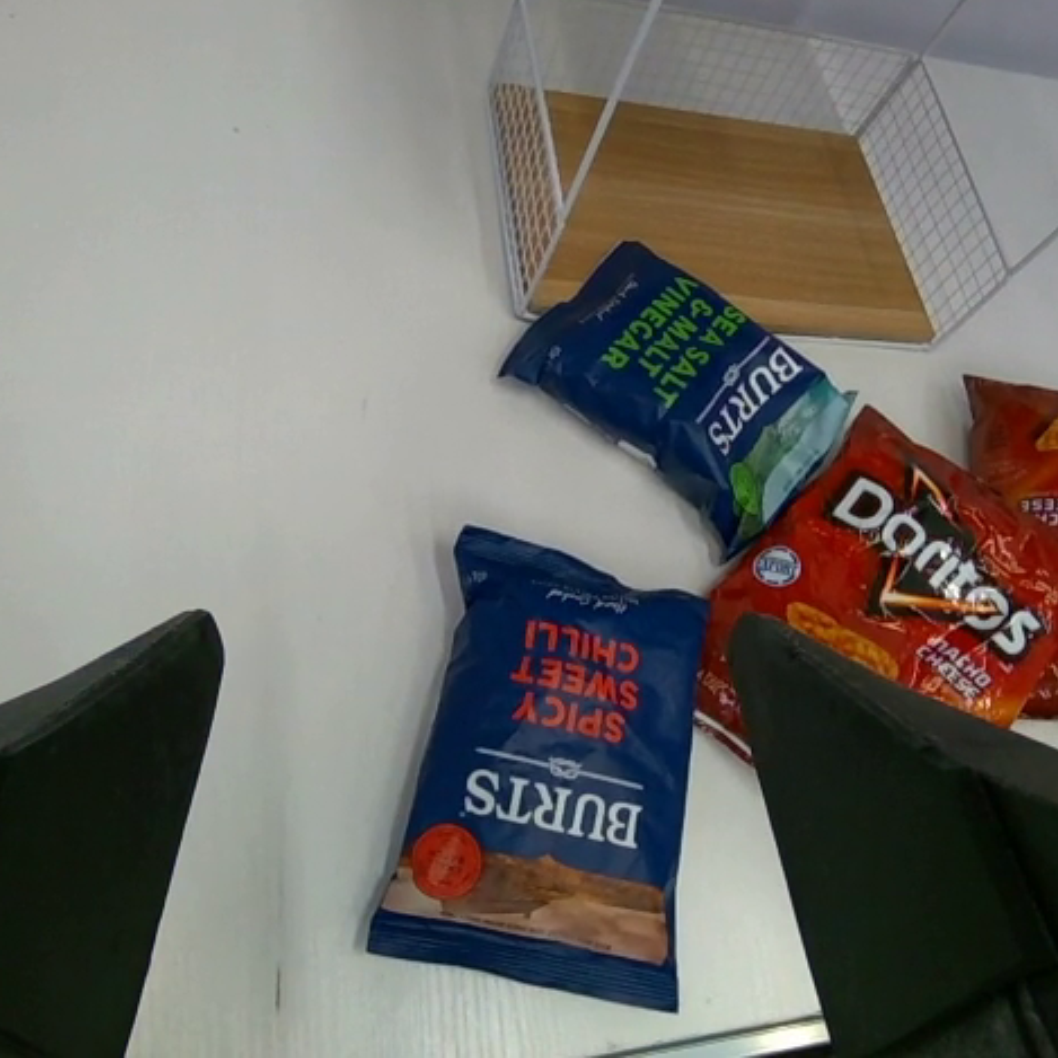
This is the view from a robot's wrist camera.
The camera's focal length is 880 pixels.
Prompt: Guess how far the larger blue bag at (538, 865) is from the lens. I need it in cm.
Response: 36.6

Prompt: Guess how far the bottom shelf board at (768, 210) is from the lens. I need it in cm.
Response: 60.7

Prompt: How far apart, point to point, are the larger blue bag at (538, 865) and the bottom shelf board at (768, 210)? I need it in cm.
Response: 46.6

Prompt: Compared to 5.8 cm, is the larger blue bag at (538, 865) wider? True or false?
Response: True.

